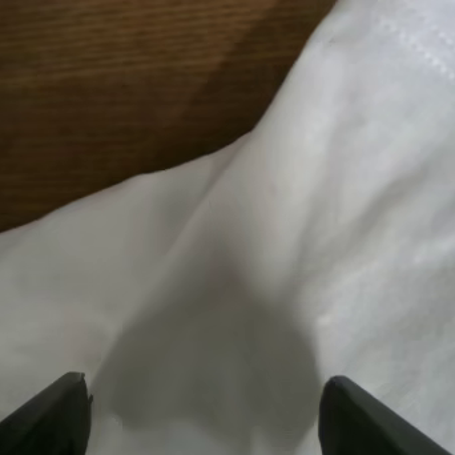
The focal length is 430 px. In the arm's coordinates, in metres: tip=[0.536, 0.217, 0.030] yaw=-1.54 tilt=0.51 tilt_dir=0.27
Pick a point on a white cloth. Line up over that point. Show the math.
White cloth: pixel (386, 246)
Spot straight below the gripper: (212, 375)
Offset right in the image ~ 0.045 m
Offset up in the image ~ 0.035 m
Image right, in the arm's axes = (cos(yaw), sin(yaw)) = (cos(-1.54), sin(-1.54)) = (0.031, -1.000)
Image up, in the arm's axes = (-sin(yaw), cos(yaw)) = (1.000, 0.031)
Move = offset right * image right + offset up * image up = 0.045 * (0.031, -1.000) + 0.035 * (1.000, 0.031) = (0.036, -0.044) m
Goal = tip + move = (0.536, 0.217) + (0.036, -0.044) = (0.572, 0.173) m
Length of the move = sqrt(0.036**2 + (-0.044)**2) = 0.057 m
Already lined up (within 0.02 m)? 0.057 >= 0.02, so no
